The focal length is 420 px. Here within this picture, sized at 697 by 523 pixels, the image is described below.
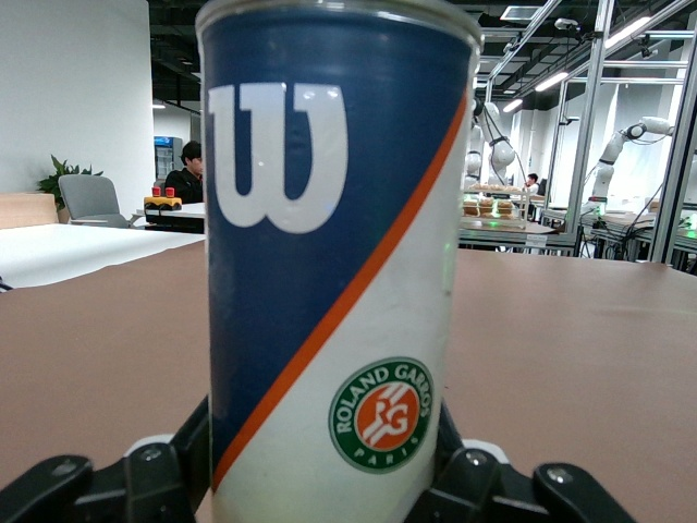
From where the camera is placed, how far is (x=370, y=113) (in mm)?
84

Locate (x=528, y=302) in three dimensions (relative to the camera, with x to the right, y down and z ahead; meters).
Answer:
(0.277, 0.056, 0.660)

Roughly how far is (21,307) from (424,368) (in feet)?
1.970

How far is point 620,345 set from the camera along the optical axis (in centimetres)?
49.0

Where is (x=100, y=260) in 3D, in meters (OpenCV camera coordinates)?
(-0.482, -0.011, 0.805)

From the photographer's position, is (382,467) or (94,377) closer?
(382,467)

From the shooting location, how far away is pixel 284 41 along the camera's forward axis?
0.082 meters

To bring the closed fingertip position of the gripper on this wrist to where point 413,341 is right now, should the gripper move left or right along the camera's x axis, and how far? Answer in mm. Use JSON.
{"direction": "right", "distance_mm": 25}

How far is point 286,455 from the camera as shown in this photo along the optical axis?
0.100m

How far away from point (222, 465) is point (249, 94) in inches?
3.65

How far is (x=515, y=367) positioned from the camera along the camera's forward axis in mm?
418

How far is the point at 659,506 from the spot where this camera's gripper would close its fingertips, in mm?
217

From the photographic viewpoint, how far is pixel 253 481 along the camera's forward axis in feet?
0.341

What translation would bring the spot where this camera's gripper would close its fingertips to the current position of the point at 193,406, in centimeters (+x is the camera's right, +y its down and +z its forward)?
(-11.0, 4.5, 15.6)

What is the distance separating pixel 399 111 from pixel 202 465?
0.111m

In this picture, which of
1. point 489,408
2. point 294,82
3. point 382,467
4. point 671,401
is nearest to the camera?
point 294,82

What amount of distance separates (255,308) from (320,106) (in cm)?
4.6

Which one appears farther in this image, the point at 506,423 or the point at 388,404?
the point at 506,423

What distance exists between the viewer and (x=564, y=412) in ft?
1.108

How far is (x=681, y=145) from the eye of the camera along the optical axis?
3.408ft

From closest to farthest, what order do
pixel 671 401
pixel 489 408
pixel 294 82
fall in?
pixel 294 82
pixel 489 408
pixel 671 401

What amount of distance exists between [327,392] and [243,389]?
0.069 feet

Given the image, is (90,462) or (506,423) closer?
(90,462)

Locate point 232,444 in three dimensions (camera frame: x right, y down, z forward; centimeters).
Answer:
(-3.0, 4.5, 10.7)

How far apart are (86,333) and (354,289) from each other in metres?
0.462

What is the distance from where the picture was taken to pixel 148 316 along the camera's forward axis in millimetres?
513

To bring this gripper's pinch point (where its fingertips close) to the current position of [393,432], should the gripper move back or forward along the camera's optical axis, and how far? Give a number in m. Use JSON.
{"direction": "back", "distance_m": 0.062}
